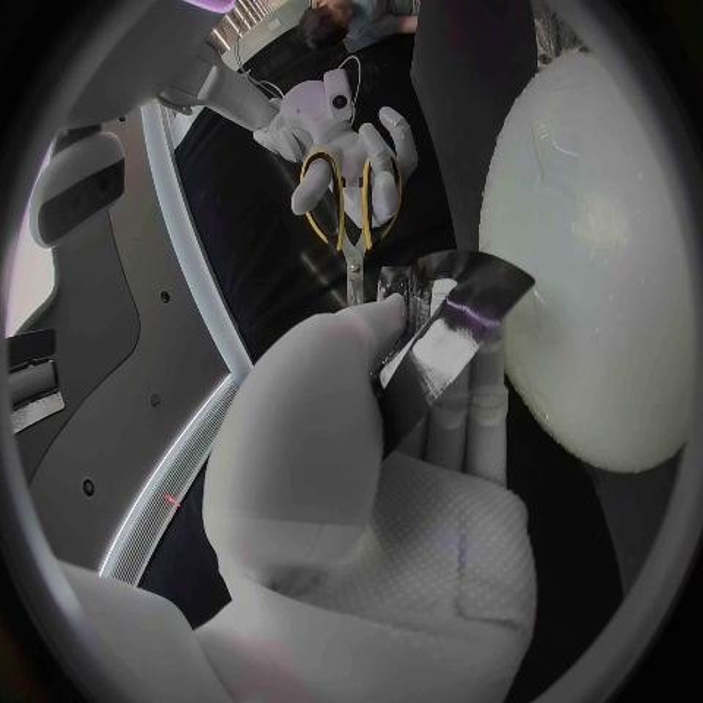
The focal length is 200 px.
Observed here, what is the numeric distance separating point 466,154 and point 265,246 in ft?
4.377

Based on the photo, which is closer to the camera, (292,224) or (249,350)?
(292,224)

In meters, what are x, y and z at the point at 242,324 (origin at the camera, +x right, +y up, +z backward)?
(-1.024, 0.203, -1.649)

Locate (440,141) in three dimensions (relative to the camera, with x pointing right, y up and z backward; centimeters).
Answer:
(22.7, 44.8, -38.8)

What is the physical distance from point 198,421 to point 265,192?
4.813ft

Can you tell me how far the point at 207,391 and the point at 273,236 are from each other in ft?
3.723

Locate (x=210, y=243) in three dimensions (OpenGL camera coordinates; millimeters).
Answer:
(-1200, 721, -1311)

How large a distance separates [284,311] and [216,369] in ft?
2.414

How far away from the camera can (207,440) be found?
4.148 ft

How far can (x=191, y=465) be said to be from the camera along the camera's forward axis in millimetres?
1115

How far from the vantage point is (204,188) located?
108.7cm

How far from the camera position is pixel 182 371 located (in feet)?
3.930

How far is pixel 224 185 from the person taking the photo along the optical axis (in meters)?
1.078

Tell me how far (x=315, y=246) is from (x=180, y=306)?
110.8 cm

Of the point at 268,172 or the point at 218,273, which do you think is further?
the point at 218,273

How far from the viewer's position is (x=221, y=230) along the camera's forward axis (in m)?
1.246

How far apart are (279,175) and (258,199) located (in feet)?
0.675

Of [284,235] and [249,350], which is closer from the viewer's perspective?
[284,235]

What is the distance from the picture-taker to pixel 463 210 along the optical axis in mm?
433

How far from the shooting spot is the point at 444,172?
440 millimetres

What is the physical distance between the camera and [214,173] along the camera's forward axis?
1.035 m
